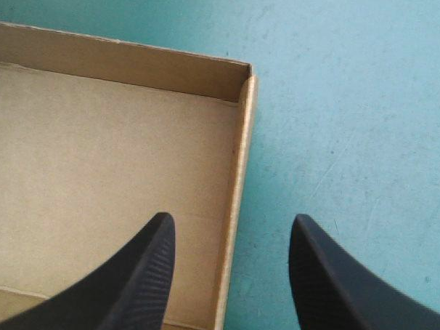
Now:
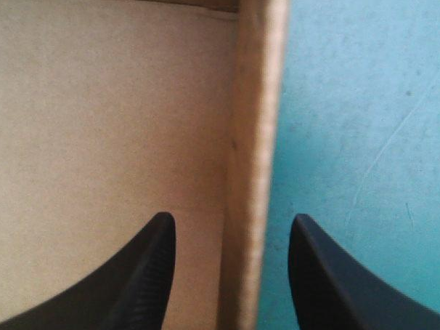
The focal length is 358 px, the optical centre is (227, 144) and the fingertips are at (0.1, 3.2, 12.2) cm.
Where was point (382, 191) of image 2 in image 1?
[319, 210]
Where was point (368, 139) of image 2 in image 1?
[310, 177]
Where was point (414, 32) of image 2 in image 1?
[334, 119]
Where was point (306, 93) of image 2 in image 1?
[274, 148]
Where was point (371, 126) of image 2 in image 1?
[311, 170]
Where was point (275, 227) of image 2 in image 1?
[254, 231]
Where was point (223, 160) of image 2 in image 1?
[226, 185]
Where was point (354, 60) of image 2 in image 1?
[301, 132]
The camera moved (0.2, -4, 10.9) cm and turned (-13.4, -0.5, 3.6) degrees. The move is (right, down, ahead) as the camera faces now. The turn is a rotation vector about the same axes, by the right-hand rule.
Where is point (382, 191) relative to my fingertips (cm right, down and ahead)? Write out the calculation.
In image 1: (319, 210)
Lens distortion: small
Corrected for the turn = (319, 210) rotated by (13.4, 0.5, -3.6) degrees = (322, 120)
Parallax in y = 120 - 191 = -71 px
Pixels from centre = 120 - 144 = -24 px
Depth = (focal length * move down - pixels from centre * move ahead) / parallax = (358 * (-4) - (-24) * 10.9) / (-71) = (-1432 - (-261.6)) / (-71) = -1170.4 / (-71) = 16.5 cm
Right of the camera = (x - centre x) * depth / focal length = (382 - 227) * 16.5 / 358 = 7.1 cm
Down from the camera = (y - centre y) * depth / focal length = (191 - 144) * 16.5 / 358 = 2.2 cm
Offset = (right, down, depth) - fingertips = (7.1, 2.2, 16.5) - (0.1, 3.2, 12.2) = (7.0, -1.0, 4.3) cm
Between the fingers? no
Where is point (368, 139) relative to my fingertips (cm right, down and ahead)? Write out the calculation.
In image 1: (310, 177)
Lens distortion: small
Corrected for the turn = (310, 177) rotated by (13.4, 0.5, -3.6) degrees = (313, 87)
Parallax in x = 313 - 368 = -55 px
Pixels from centre = 313 - 227 = 86 px
Depth = (focal length * move right - pixels from centre * move ahead) / parallax = (358 * 0.2 - 86 * 10.9) / (-55) = (71.6 - 937.4) / (-55) = -865.8 / (-55) = 15.7 cm
Right of the camera = (x - centre x) * depth / focal length = (368 - 227) * 15.7 / 358 = 6.2 cm
Down from the camera = (y - centre y) * depth / focal length = (139 - 144) * 15.7 / 358 = -0.2 cm
Offset = (right, down, depth) - fingertips = (6.2, -0.2, 15.7) - (0.1, 3.2, 12.2) = (6.1, -3.4, 3.5) cm
Between the fingers? no
